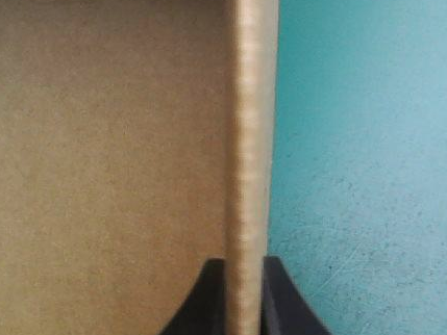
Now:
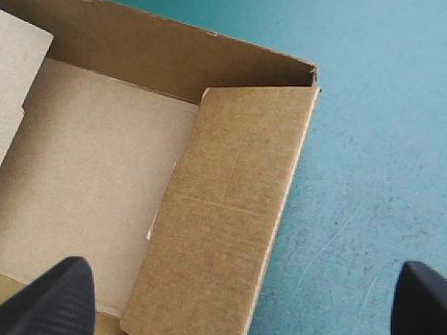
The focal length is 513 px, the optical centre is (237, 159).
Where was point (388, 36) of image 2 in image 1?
[391, 87]
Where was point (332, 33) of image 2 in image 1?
[337, 86]
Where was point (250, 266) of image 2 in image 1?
hidden
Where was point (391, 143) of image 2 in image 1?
[389, 189]
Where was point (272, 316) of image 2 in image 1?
out of view
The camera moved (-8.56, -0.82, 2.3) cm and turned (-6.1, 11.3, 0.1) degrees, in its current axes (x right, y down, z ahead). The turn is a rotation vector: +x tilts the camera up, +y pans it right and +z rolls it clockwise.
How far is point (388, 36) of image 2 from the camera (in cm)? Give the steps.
In image 1: (391, 87)
Lens distortion: small
Corrected for the turn = (391, 87) rotated by (6.1, -11.3, -0.1) degrees = (287, 34)
Disparity in x = 287 - 388 = -101 px
Pixels from centre = 287 - 237 = 50 px
Depth = (focal length · move right - pixels from centre · move ahead) / disparity = (513 · (-8.56) - 50 · 2.3) / (-101) = (-4391.28 - 115) / (-101) = -4506.28 / (-101) = 44.6 cm
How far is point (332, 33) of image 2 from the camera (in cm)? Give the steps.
In image 1: (337, 86)
Lens distortion: small
Corrected for the turn = (337, 86) rotated by (6.1, -11.3, -0.1) degrees = (235, 31)
Disparity in x = 235 - 332 = -97 px
Pixels from centre = 235 - 237 = -2 px
Depth = (focal length · move right - pixels from centre · move ahead) / disparity = (513 · (-8.56) - (-2) · 2.3) / (-97) = (-4391.28 - (-4.6)) / (-97) = -4386.68 / (-97) = 45.2 cm
